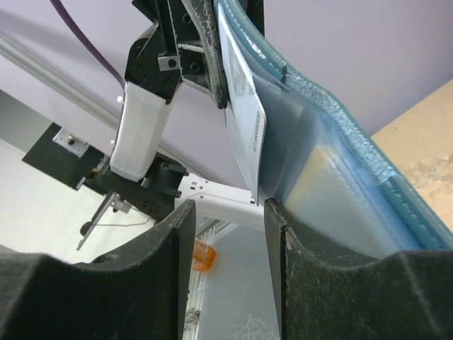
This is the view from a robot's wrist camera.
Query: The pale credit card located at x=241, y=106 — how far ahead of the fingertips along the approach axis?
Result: I'd say 1.0 centimetres.
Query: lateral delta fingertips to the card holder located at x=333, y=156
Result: 2.9 centimetres to the right.
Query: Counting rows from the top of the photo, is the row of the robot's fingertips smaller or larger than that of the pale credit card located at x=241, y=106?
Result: The row number is larger for the robot's fingertips.
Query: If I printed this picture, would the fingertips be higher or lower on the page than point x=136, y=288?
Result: In the picture, the fingertips appear higher than point x=136, y=288.
